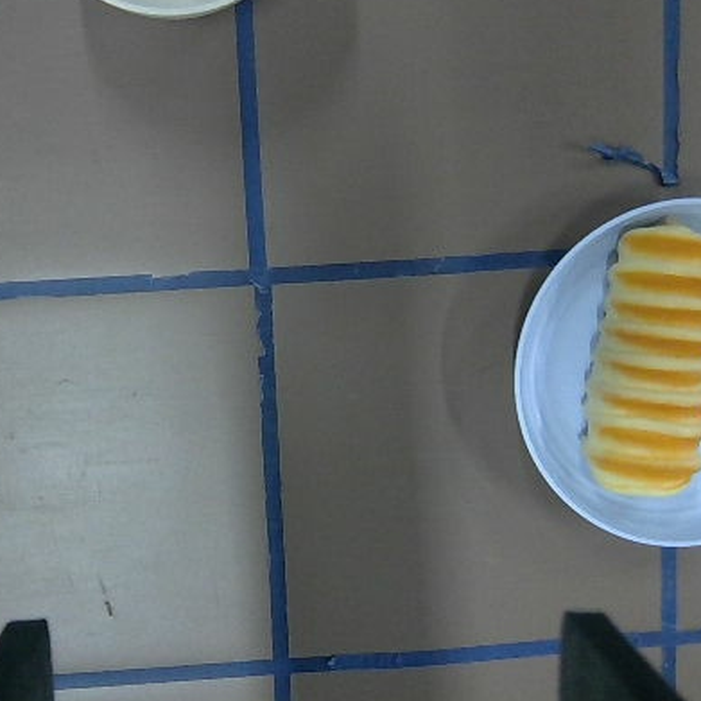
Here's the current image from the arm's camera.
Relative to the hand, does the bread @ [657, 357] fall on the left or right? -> right
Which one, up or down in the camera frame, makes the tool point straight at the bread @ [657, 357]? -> up
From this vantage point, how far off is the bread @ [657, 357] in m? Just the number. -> 0.450
